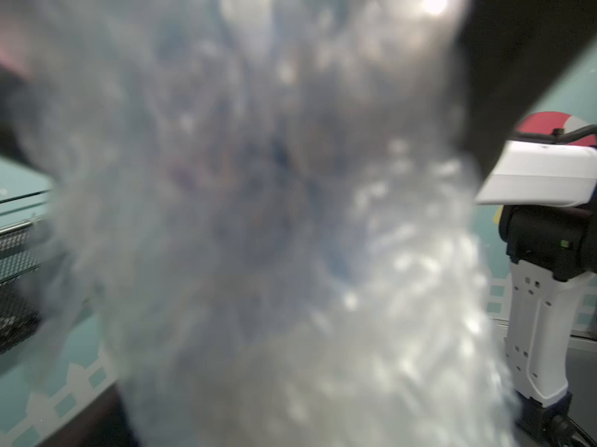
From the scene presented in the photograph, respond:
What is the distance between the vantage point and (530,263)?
309mm

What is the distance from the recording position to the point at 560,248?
0.28 m

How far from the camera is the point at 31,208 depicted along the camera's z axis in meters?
0.43

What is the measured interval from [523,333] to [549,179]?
0.21 m

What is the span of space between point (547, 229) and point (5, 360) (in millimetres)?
798

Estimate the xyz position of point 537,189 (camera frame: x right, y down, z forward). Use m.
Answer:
(0.223, -0.030, 0.240)

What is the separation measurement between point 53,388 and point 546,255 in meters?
0.81

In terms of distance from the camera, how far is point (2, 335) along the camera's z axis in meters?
0.28

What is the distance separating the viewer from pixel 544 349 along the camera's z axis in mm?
329

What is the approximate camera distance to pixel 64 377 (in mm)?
482

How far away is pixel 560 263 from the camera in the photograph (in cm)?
28.1

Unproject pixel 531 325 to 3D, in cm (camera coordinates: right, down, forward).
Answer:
(29.2, 12.0, 32.7)

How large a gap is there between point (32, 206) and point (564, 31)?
654mm

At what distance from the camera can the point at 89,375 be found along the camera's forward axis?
0.52m

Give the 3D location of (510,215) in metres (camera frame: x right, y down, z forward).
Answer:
(0.251, -0.009, 0.305)

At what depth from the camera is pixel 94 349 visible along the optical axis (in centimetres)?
53.3
